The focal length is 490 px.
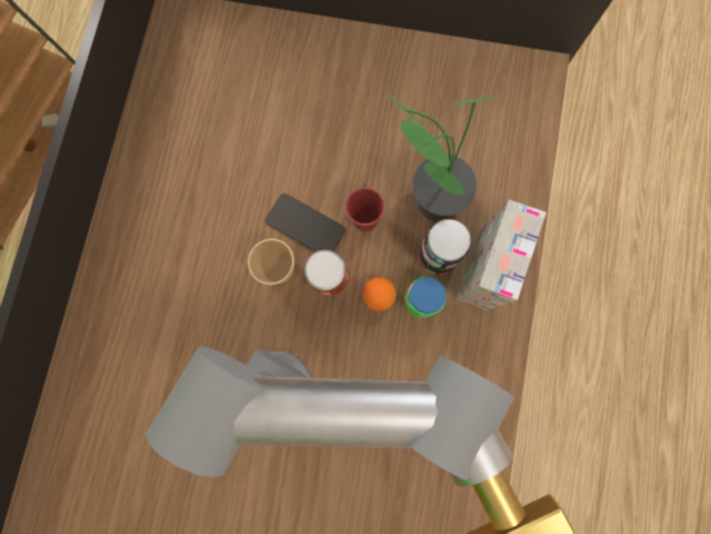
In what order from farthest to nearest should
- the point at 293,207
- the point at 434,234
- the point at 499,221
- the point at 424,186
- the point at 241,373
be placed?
1. the point at 293,207
2. the point at 424,186
3. the point at 434,234
4. the point at 499,221
5. the point at 241,373

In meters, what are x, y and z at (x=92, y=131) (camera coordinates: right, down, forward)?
(-0.528, -0.271, 0.980)

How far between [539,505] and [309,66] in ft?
3.052

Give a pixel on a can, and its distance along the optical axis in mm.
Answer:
(326,273), 883 mm

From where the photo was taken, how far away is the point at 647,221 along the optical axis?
1.779m

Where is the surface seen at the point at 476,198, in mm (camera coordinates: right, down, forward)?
(249, -141, 1008)

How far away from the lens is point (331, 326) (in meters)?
0.976

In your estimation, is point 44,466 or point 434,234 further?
point 44,466

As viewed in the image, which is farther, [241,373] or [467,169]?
[467,169]

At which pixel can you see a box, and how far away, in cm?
[501,256], 77.0 cm

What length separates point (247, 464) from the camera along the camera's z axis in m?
0.940

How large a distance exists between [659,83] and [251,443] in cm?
203.6

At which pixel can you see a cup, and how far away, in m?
[364,208], 1.009 m

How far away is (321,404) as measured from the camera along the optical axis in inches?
21.95

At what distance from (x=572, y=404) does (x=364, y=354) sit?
1072 millimetres

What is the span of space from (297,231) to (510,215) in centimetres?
43.0

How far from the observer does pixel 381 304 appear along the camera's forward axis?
3.040ft

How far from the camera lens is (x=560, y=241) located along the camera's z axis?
1.778 m

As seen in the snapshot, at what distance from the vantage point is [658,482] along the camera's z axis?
1.636 m

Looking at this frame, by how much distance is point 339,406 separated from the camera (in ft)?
1.831
